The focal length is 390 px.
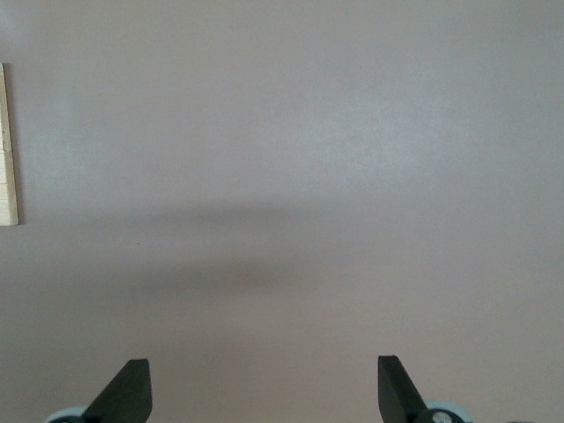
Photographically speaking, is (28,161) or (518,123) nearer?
(518,123)

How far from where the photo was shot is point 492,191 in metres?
0.542

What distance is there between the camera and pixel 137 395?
138 millimetres

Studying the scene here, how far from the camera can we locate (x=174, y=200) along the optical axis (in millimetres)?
578

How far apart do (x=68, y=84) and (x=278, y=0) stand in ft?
1.063

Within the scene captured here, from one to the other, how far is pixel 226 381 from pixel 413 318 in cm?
30.8

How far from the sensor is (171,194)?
57.7cm

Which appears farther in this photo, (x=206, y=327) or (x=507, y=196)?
(x=206, y=327)

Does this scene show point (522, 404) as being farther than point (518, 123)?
Yes

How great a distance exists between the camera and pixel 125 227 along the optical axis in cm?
58.9

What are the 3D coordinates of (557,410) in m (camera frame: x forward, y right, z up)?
(0.573, 0.425, -0.307)

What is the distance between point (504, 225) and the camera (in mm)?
547

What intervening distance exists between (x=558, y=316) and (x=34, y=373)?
0.827 metres

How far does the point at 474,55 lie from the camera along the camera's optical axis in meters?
0.522

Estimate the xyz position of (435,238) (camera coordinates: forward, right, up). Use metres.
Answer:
(0.556, 0.224, -0.039)

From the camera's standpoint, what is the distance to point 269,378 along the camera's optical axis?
0.602m

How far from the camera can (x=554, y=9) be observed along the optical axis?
0.508 metres

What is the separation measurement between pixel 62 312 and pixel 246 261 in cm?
30.9

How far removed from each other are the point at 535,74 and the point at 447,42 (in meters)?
0.128

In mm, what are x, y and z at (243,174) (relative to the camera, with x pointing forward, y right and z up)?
(566, -56, 53)

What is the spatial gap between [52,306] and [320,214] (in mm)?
447
